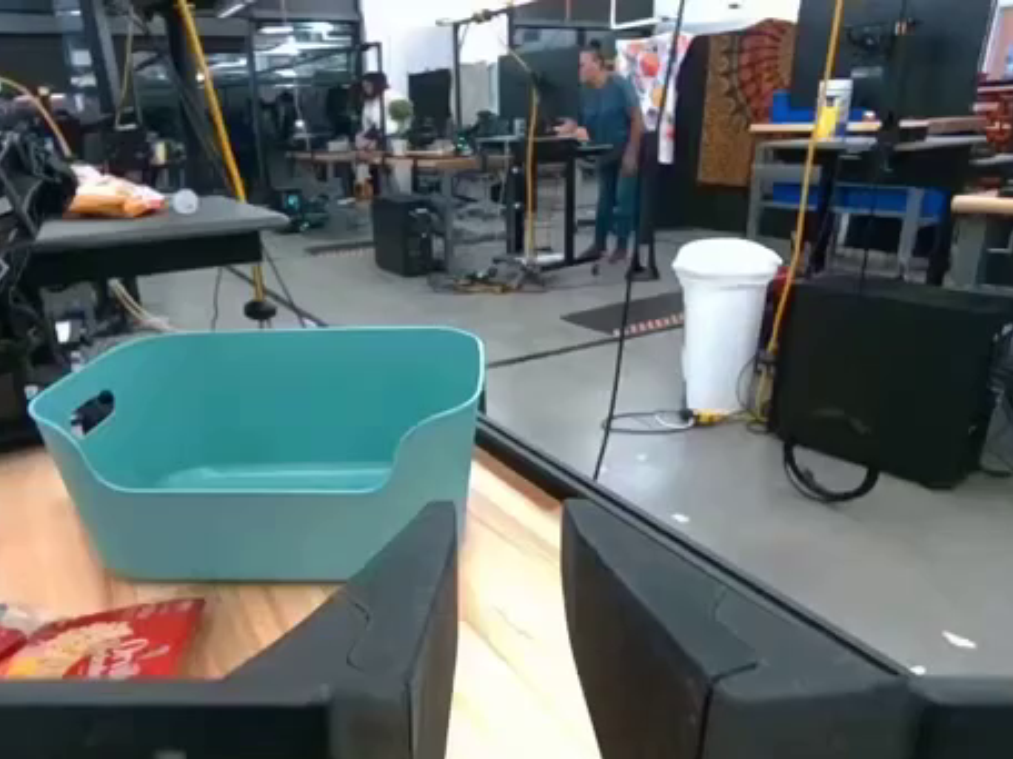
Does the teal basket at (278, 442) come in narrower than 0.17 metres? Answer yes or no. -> no
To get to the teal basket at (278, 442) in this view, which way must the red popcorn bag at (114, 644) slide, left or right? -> right
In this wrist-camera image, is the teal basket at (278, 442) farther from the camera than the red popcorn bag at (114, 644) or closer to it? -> farther
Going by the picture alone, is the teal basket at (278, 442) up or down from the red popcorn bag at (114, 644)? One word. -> up
